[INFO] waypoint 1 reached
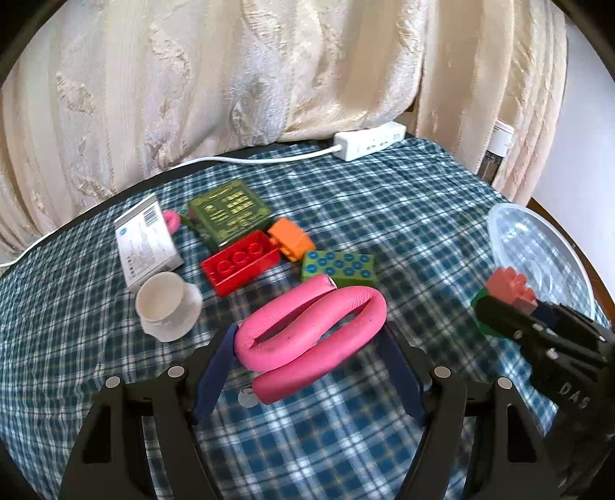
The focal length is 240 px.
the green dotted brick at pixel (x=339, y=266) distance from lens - 20.2 centimetres
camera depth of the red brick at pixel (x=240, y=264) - 19.6 centimetres
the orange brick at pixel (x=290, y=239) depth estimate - 20.0 centimetres
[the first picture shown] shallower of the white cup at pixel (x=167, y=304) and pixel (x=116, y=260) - the white cup at pixel (x=167, y=304)
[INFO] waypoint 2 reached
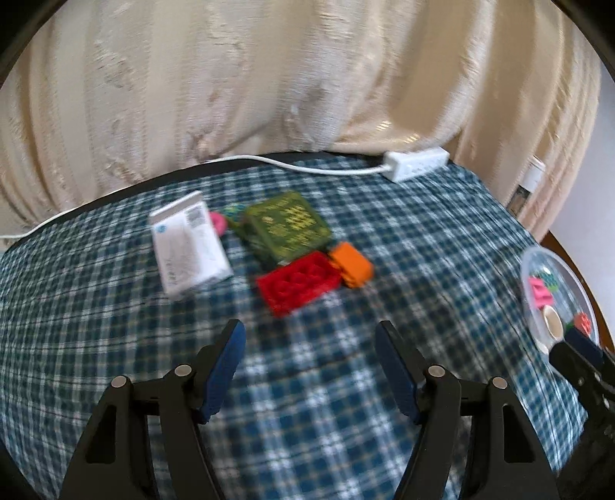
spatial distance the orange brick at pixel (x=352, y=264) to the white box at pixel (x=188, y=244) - 14.9 centimetres
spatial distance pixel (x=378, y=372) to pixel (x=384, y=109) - 42.1 centimetres
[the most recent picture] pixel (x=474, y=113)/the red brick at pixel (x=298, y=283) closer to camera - the red brick at pixel (x=298, y=283)
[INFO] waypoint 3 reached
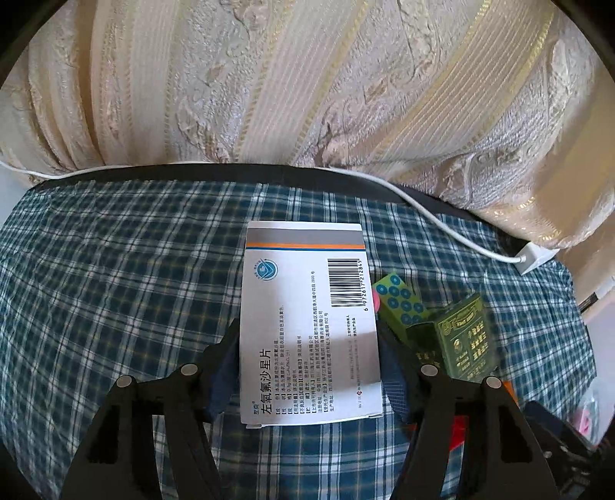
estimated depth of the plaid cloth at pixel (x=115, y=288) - 15.3 centimetres
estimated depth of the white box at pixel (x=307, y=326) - 10.2 centimetres
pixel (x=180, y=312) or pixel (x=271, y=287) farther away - pixel (x=180, y=312)
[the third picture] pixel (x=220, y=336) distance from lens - 15.1 centimetres
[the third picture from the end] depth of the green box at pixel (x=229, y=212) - 21.4 centimetres
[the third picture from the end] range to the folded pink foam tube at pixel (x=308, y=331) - 10.1 centimetres
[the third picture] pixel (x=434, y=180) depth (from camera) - 25.9 centimetres
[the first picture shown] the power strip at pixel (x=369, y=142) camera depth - 36.8 centimetres
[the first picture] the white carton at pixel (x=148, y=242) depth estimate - 19.9 centimetres
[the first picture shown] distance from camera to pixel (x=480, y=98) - 33.9 centimetres
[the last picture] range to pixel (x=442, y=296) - 20.0 centimetres
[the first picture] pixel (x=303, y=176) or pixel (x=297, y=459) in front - pixel (x=297, y=459)
